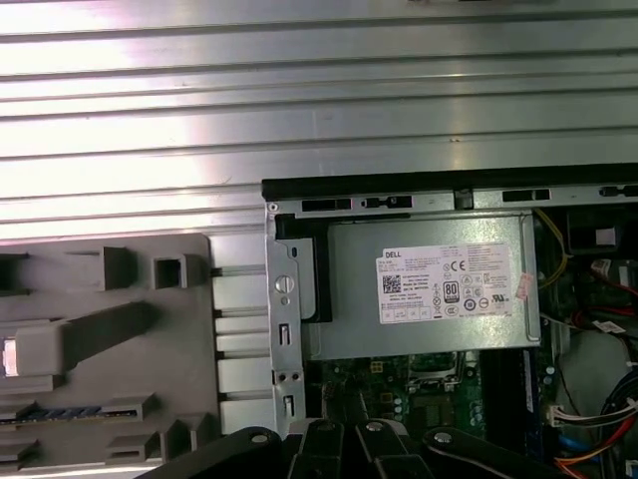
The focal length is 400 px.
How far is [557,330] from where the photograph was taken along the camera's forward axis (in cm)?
37.6

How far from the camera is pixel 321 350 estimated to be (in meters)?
0.22

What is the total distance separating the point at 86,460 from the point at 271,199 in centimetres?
33.4

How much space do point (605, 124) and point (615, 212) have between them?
0.22 m

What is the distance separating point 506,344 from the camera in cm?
22.7

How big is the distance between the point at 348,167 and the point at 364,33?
136 millimetres

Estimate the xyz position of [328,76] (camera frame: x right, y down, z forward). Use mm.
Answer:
(11, -167, 391)

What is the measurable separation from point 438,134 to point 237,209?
0.21 meters

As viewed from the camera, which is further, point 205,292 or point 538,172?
point 205,292

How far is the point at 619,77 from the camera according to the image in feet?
1.30

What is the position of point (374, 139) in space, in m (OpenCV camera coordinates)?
(0.056, -0.105, 0.391)

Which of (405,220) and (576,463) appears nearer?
(405,220)

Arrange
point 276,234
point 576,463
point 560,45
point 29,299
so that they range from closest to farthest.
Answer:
point 276,234, point 576,463, point 29,299, point 560,45

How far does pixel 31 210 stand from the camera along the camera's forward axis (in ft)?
1.26

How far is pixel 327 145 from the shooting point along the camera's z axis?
0.39 metres

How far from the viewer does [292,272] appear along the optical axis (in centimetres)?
21.2

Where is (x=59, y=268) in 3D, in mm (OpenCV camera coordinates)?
(-247, 23, 373)

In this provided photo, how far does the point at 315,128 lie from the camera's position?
1.279 feet

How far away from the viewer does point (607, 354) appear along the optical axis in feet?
1.26

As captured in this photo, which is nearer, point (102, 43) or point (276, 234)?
point (276, 234)

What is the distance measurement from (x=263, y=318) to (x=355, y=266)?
0.601 ft

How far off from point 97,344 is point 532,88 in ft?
1.50

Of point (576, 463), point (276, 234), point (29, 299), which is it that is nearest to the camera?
point (276, 234)
